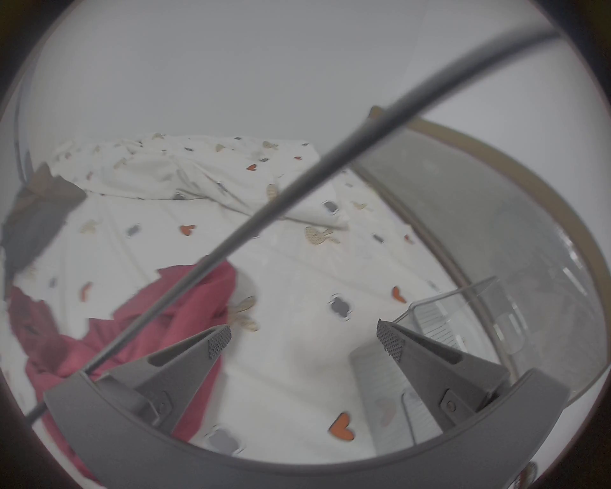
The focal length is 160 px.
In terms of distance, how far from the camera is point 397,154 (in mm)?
643

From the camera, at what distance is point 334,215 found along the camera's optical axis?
39.2 centimetres

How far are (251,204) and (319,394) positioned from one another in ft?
1.234

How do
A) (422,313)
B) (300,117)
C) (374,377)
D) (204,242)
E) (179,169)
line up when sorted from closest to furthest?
1. (422,313)
2. (374,377)
3. (204,242)
4. (179,169)
5. (300,117)

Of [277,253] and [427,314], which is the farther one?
[277,253]

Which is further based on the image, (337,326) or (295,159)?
(295,159)

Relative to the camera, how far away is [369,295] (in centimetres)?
30.1

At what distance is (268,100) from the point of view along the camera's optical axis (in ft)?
2.148

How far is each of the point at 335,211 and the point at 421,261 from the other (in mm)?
305

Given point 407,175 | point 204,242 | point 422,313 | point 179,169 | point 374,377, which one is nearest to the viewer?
point 422,313

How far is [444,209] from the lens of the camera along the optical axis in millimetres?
452

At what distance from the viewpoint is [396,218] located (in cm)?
59.1

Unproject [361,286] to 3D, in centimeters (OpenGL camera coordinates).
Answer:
(11.3, -8.3, -31.4)

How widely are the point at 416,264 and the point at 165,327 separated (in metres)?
0.550

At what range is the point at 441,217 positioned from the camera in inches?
18.25

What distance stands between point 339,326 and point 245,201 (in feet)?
1.064

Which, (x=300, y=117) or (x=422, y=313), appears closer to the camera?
(x=422, y=313)

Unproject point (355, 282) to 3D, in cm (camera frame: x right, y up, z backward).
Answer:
(10.0, -7.5, -31.7)

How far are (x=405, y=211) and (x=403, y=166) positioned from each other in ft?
0.682

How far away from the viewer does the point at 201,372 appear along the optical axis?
5.8 centimetres

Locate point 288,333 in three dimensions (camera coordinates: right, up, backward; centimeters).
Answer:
(-2.5, -12.8, -21.9)

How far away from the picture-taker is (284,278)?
0.285 m

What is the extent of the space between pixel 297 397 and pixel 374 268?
11.46 inches
